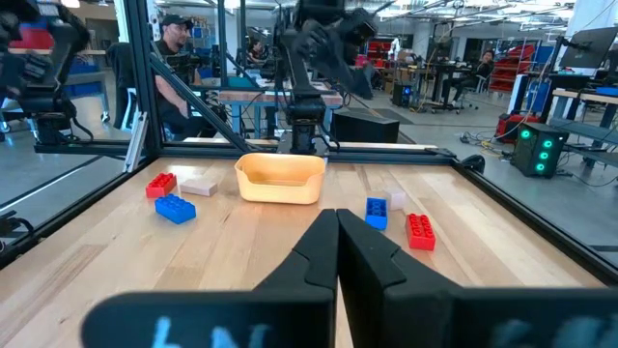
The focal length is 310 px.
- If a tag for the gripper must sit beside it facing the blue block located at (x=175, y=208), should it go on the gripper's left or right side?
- Left
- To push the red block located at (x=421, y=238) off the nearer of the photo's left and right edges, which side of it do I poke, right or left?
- Left
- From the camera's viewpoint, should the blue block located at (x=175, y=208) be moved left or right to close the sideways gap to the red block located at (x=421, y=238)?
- Right
